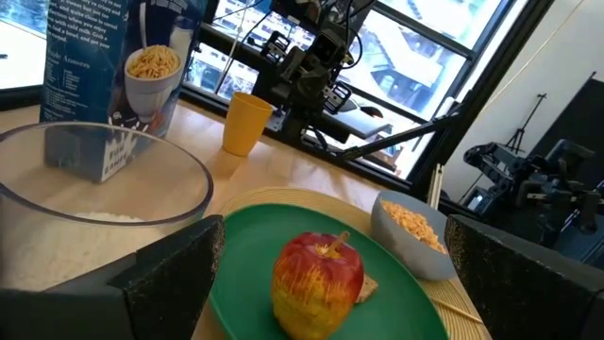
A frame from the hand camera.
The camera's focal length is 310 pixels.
Q1. Is the separation between the green plate located at [397, 315] and the tool tip below 700 mm?
1. No
2. Yes
A1. 2

Q2. Need depth of the red apple located at [317, 269] from the camera.
1. 149 mm
2. 236 mm
A2. 2

Q3. The red apple located at [317, 269] — how much sideways and how much up or down to line up?
1. left 1 mm; up 95 mm
2. left 1 mm; down 95 mm
A3. 2

